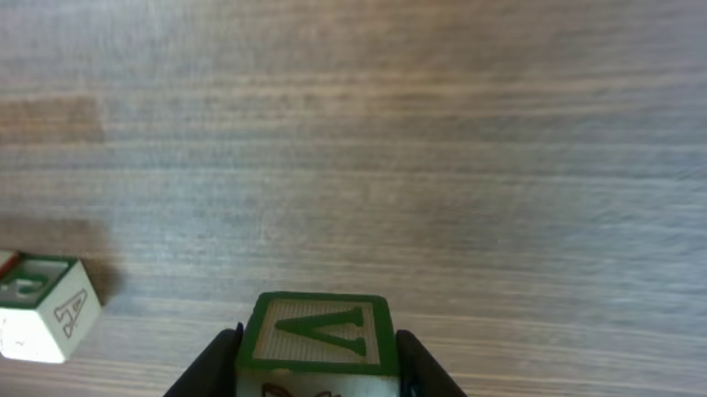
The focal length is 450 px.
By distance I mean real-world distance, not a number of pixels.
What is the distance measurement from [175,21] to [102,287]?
125mm

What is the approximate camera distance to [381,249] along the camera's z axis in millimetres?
162

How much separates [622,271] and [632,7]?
0.288 ft

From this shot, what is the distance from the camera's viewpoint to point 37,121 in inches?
5.66

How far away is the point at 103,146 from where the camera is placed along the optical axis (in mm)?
147

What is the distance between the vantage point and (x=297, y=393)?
0.079 metres

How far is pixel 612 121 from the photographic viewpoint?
130 millimetres

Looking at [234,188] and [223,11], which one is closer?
[223,11]

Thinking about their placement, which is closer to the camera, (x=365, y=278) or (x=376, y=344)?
(x=376, y=344)

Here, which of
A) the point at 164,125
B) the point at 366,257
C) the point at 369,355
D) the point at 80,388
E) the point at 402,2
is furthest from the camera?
the point at 80,388

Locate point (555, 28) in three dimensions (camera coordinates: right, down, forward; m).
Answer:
(0.052, -0.044, 0.118)

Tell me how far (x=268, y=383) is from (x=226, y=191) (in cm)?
8.9

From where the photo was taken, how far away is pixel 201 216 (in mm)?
161

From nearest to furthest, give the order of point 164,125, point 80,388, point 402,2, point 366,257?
point 402,2, point 164,125, point 366,257, point 80,388

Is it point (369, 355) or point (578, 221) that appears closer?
point (369, 355)

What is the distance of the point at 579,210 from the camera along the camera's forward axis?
14.7 centimetres

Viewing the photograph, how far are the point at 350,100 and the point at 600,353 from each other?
0.462 ft

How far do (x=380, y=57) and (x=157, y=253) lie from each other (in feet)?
0.380

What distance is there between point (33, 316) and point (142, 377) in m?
0.082

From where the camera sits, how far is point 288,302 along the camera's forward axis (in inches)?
3.92

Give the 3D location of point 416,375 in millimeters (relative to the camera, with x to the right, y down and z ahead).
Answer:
(10, 29, 75)

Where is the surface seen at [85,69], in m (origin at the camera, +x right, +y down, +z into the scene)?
(-0.084, -0.041, 0.132)

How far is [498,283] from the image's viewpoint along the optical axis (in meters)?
0.166
